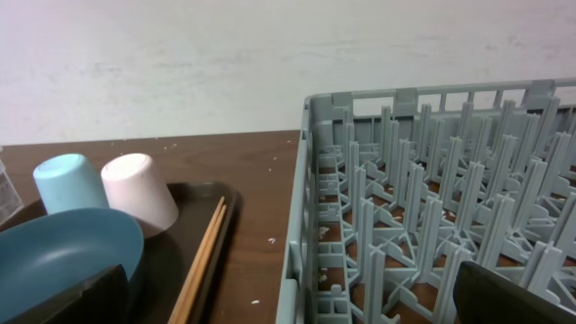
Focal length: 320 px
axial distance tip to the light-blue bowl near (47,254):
21 cm
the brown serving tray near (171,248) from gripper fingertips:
30 cm
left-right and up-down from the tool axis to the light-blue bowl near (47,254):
28 cm left, 15 cm down
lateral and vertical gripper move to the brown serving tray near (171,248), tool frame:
14 cm left, 15 cm down
